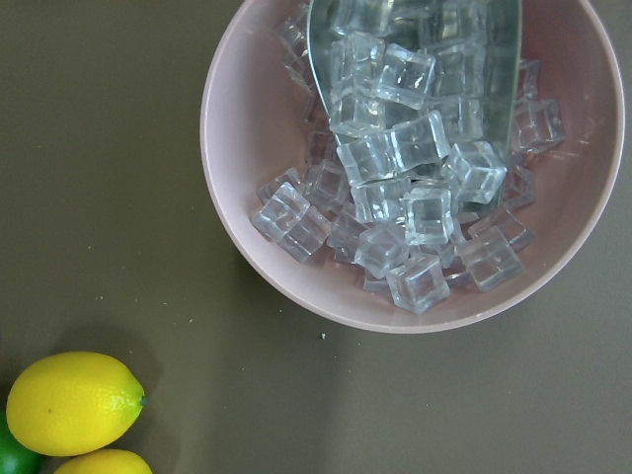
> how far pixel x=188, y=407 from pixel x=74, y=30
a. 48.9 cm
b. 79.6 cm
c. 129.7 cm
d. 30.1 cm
d
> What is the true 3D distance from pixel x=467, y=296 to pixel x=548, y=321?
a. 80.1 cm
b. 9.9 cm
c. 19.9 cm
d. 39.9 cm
b
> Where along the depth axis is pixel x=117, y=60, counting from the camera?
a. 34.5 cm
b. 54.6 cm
a
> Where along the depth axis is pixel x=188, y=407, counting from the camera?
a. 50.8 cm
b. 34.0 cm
b
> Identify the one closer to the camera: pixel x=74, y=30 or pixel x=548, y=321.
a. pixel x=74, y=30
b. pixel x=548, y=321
b
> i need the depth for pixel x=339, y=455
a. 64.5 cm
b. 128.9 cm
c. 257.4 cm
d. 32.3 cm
d
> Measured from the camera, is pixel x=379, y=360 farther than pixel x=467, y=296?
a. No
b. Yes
b
